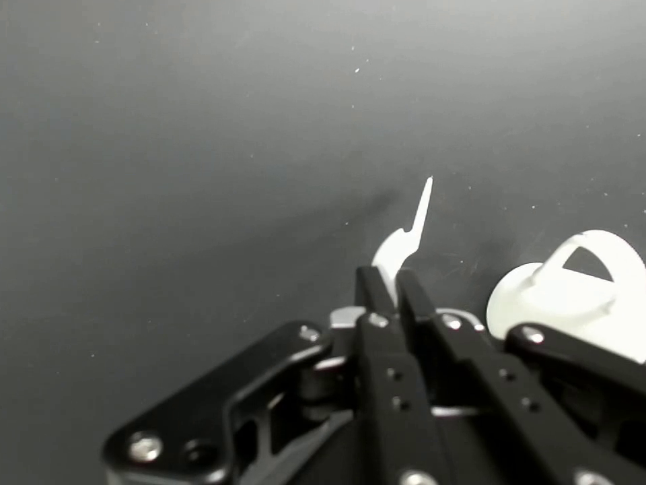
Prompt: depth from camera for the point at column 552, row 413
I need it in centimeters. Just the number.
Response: 8.9

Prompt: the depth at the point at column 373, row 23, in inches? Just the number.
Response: 12.1

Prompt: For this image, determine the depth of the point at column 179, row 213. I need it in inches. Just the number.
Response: 12.0

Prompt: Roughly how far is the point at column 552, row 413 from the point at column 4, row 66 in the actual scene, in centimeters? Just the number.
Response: 30.5

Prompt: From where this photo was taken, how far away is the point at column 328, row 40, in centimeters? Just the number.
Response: 30.2

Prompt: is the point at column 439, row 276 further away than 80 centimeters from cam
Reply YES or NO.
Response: NO

